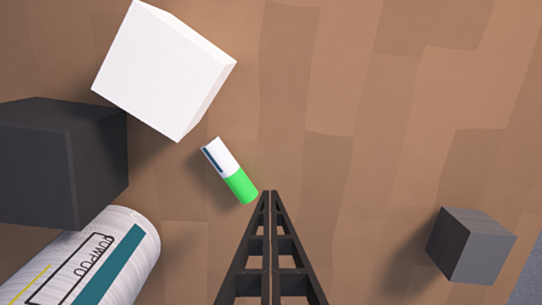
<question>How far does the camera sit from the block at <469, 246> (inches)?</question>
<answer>7.2</answer>
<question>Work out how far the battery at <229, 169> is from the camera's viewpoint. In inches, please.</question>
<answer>7.3</answer>
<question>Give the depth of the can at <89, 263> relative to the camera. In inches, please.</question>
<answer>6.0</answer>
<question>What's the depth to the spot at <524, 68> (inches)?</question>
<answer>7.0</answer>
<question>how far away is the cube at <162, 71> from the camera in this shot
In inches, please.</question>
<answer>5.1</answer>
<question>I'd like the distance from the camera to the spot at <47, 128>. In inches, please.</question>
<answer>5.1</answer>
